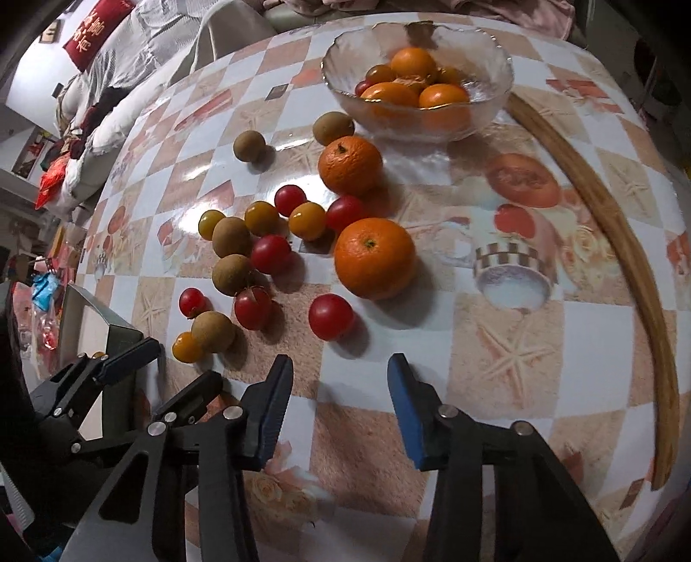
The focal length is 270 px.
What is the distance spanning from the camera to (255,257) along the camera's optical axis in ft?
0.464

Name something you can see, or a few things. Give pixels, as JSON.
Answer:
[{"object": "table", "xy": [583, 329]}, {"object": "glass bowl", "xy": [492, 108]}]

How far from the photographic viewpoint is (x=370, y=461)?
119 mm

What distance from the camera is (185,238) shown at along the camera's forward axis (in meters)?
0.189

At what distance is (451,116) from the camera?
10.0 cm

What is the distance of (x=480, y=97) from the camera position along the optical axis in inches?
5.15

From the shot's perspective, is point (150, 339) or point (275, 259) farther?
point (150, 339)

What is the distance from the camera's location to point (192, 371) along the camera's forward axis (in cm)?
16.2

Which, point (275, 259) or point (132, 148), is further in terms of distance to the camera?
point (132, 148)

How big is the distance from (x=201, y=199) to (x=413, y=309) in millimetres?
189

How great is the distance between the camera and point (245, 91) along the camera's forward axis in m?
0.218

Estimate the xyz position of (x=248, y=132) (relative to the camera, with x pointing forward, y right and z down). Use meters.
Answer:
(0.164, -0.068, -0.123)

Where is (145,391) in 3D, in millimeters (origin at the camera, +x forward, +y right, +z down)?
(175, -169, 83)

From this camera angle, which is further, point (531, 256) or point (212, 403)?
point (212, 403)

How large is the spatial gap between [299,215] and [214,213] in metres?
0.069

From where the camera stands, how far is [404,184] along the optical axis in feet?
0.472

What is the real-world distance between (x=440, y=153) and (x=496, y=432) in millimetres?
153

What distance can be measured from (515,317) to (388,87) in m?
0.148
